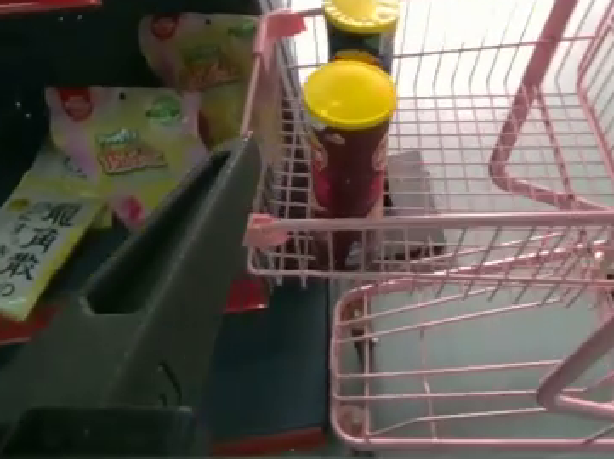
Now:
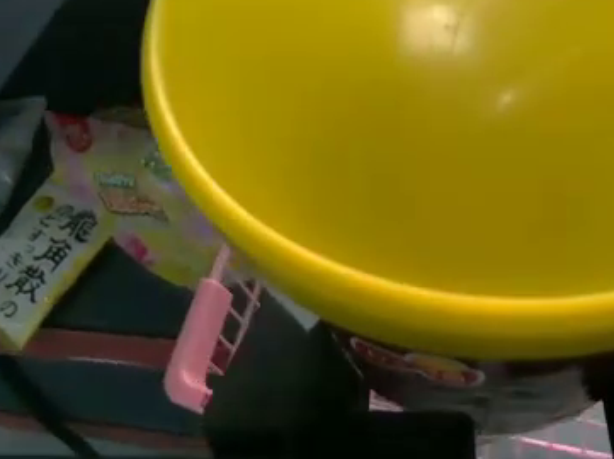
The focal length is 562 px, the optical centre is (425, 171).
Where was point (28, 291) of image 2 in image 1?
[22, 272]
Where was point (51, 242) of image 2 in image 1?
[36, 231]
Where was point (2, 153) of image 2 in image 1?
out of view
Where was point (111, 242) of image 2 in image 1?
[93, 226]
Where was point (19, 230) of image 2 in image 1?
out of view
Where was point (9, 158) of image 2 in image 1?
out of view
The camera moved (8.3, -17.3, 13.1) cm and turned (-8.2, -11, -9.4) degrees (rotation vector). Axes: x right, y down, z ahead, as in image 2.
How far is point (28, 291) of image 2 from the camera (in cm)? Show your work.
Match in image 1: (22, 272)
Lens distortion: small
Without the rotation = (22, 272) rotated by (8.2, 11, 9.4) degrees = (166, 133)
Parallax in y = 133 - 291 = -158 px
Pixels from centre = 133 - 171 = -38 px
Depth = (focal length * move down - pixels from centre * move ahead) / parallax = (562 * (-17.3) - (-38) * 13.1) / (-158) = (-9722.6 - (-497.8)) / (-158) = -9224.8 / (-158) = 58.4 cm
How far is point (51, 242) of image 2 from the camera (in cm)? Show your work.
Match in image 1: (36, 231)
Lens distortion: small
Without the rotation = (36, 231) rotated by (8.2, 11, 9.4) degrees = (180, 99)
Parallax in y = 99 - 242 = -143 px
Pixels from centre = 99 - 171 = -72 px
Depth = (focal length * move down - pixels from centre * move ahead) / parallax = (562 * (-17.3) - (-72) * 13.1) / (-143) = (-9722.6 - (-943.2)) / (-143) = -8779.4 / (-143) = 61.4 cm
